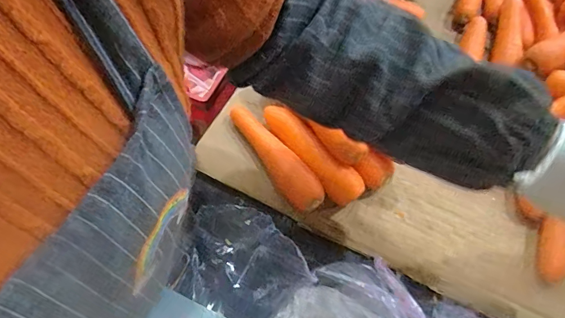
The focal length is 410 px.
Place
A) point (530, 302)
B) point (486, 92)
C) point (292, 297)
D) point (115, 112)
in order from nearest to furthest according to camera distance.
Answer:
point (115, 112)
point (486, 92)
point (292, 297)
point (530, 302)

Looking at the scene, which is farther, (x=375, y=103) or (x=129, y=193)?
(x=375, y=103)

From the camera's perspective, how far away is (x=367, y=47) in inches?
11.62

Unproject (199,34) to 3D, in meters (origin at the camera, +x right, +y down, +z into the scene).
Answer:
(-0.058, -0.087, 0.284)

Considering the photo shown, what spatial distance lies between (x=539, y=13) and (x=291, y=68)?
1.712 feet

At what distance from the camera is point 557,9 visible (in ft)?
1.989

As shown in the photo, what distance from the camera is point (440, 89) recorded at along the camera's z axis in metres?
0.286

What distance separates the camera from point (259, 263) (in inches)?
17.19

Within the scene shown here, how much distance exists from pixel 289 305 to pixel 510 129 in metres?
0.233

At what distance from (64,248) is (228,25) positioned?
0.171m

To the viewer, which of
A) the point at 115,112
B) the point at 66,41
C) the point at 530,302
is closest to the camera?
the point at 66,41

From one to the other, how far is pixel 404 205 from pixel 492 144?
0.205 m

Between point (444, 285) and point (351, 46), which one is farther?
point (444, 285)

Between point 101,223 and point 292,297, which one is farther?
point 292,297

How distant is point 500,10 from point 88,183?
66.8 centimetres

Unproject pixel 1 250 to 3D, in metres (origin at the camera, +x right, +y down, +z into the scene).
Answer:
(-0.115, 0.037, 0.165)

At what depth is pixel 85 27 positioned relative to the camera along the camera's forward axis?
6.93 inches

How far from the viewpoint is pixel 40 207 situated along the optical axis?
0.569ft

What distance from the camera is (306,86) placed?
0.310 metres

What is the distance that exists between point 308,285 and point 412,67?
21.3 cm

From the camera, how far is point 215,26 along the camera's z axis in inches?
10.75

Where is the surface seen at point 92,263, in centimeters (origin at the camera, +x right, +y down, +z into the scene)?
(-9.0, 4.9, 19.0)

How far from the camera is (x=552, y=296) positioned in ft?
1.424
